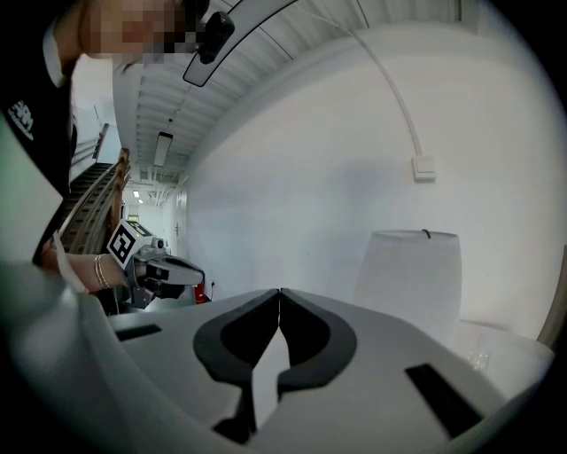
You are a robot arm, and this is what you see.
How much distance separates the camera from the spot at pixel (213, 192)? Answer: about 4.9 feet
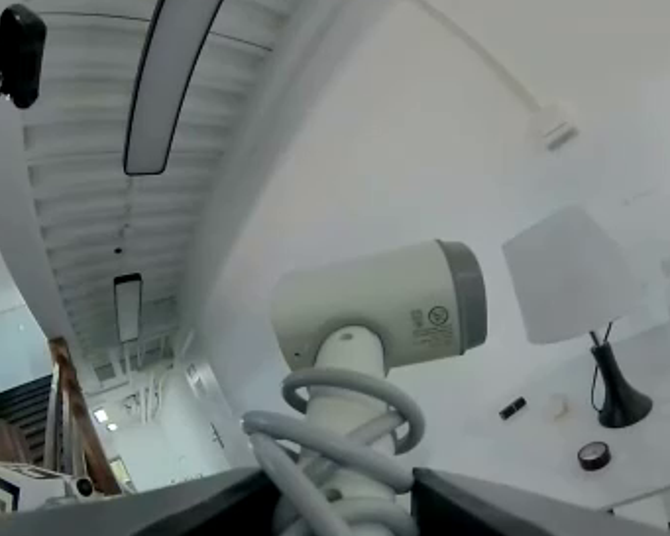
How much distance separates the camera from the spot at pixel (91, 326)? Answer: about 9.6 feet
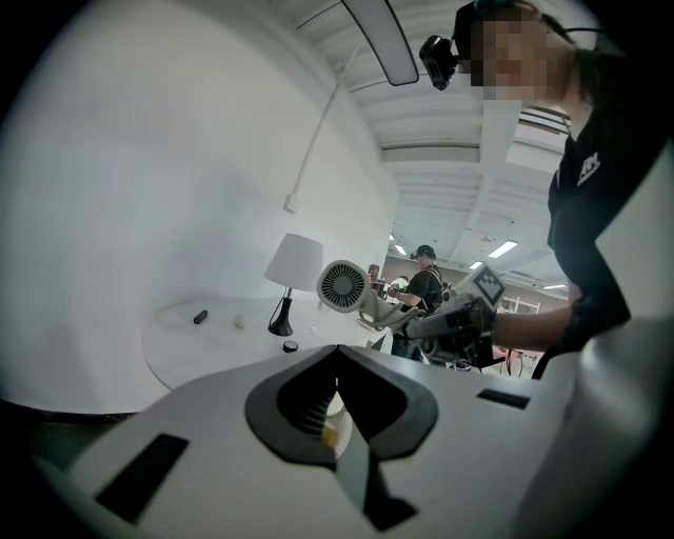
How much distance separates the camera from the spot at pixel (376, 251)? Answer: about 6.6 feet
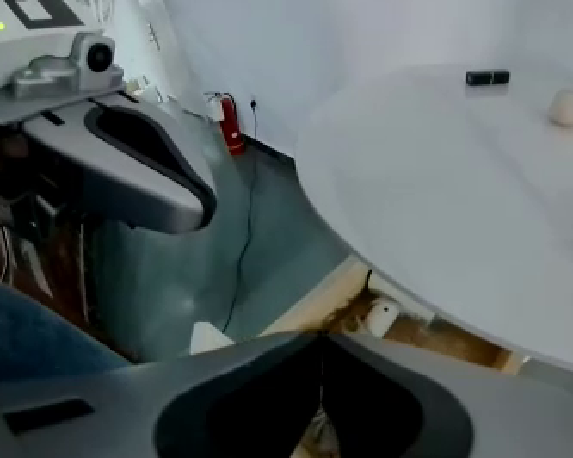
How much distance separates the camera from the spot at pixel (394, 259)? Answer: about 0.5 feet
